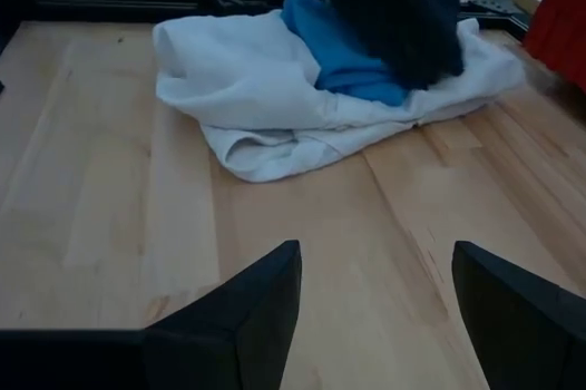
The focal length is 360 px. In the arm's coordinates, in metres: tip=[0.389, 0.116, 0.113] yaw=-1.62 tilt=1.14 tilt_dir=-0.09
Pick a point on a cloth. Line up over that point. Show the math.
Cloth: pixel (237, 74)
Going straight down, the gripper lands at: (340, 385)
Offset right in the image ≈ -0.091 m
Offset up in the image ≈ 0.205 m
Image right, in the arm's axes = (cos(yaw), sin(yaw)) = (cos(-1.62), sin(-1.62)) = (-0.049, -0.999)
Image up, in the arm's axes = (-sin(yaw), cos(yaw)) = (0.999, -0.049)
Move = offset right * image right + offset up * image up = -0.091 * (-0.049, -0.999) + 0.205 * (0.999, -0.049) = (0.209, 0.081) m
New position = tip + move = (0.389, 0.116) + (0.209, 0.081) = (0.598, 0.197) m
Distance to move = sqrt(0.209^2 + 0.081^2) = 0.224 m
Lined up to begin with (within 0.02 m)? 0.224 >= 0.02, so no
